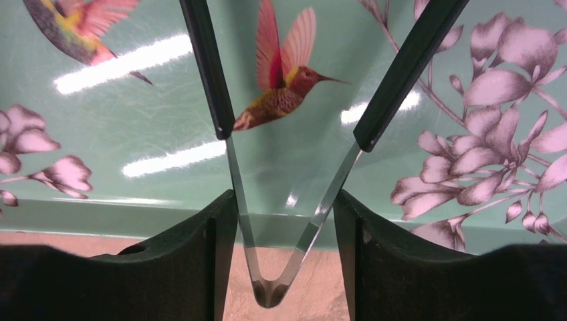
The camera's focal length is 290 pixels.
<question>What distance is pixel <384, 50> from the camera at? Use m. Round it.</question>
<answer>0.13</answer>
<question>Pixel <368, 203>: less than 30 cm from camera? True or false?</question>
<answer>True.</answer>
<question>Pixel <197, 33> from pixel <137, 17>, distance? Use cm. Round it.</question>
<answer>4</answer>
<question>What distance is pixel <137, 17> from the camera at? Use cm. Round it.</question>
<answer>12</answer>
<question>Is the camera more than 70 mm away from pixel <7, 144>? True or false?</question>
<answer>True.</answer>
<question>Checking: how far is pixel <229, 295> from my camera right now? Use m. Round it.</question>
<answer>0.22</answer>
